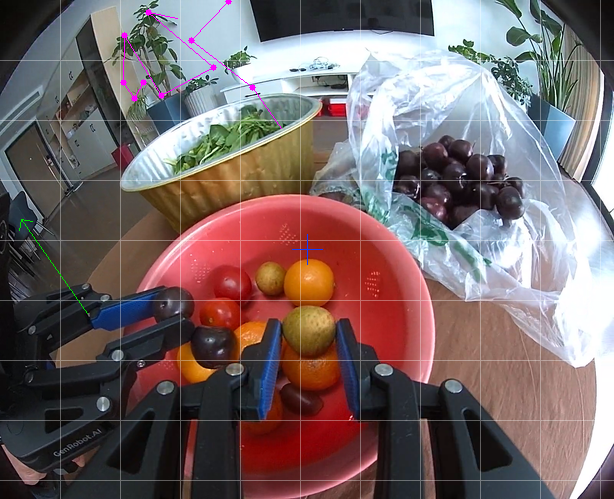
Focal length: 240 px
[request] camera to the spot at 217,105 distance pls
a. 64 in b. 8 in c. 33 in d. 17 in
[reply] a.
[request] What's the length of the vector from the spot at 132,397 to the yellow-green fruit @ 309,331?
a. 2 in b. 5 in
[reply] b.
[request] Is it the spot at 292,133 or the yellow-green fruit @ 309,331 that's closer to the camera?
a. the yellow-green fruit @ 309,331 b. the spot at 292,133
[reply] a.
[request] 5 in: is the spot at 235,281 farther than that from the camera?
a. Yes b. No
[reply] a.
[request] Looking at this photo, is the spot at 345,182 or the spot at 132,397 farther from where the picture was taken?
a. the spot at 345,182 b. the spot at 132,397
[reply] a.
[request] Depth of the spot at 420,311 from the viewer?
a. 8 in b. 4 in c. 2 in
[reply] b.
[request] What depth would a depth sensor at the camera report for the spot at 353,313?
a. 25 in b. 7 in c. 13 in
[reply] b.
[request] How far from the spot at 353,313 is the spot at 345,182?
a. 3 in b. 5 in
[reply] b.
